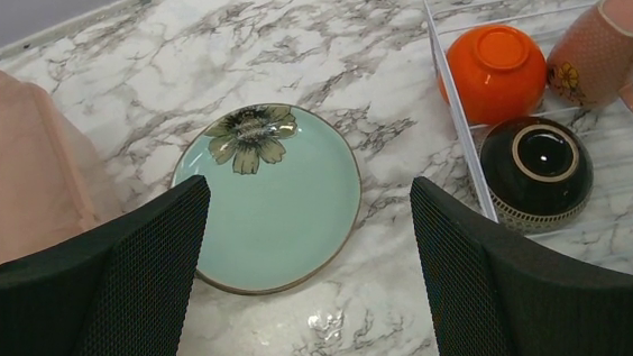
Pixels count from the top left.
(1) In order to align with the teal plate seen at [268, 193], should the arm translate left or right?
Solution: left
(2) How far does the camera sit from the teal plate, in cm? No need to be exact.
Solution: 46
